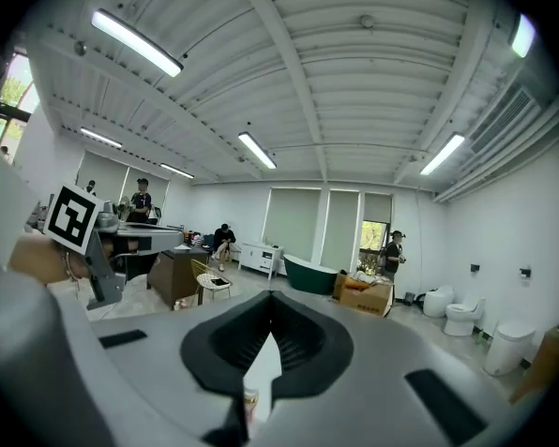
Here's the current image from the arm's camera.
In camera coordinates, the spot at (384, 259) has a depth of 2.3m.
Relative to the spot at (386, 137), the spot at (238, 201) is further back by 2.9m.
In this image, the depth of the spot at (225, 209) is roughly 4.8m.
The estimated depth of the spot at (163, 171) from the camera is 4.4m.
